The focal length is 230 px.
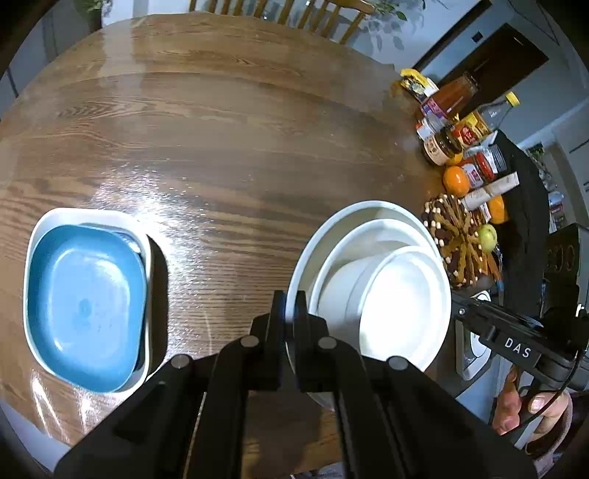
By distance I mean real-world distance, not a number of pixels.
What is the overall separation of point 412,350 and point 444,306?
34mm

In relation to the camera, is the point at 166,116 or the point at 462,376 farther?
the point at 462,376

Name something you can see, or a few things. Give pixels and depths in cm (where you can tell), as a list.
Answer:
- white square dish (92, 216)
- smaller bowl (405, 306): 11.8 cm

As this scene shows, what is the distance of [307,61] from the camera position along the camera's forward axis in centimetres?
31.2

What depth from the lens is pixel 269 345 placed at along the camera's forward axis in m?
0.07

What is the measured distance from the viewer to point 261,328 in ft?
0.28

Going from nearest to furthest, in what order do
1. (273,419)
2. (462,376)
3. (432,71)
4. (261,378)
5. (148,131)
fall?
1. (261,378)
2. (273,419)
3. (148,131)
4. (462,376)
5. (432,71)

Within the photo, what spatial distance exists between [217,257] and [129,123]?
0.609 ft

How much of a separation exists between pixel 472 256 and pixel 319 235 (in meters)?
0.31

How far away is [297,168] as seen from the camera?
0.23 m

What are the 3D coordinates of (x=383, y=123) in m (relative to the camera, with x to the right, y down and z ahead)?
(0.147, -0.198, 0.323)

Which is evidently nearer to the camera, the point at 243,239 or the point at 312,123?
the point at 243,239

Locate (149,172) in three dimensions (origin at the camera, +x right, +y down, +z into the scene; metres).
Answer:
(-0.136, -0.063, 0.171)

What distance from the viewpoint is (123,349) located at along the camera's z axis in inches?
4.62

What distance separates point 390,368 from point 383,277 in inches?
2.18

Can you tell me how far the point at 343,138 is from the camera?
27.1cm

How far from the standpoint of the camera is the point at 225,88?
0.23 metres

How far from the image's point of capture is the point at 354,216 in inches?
4.67
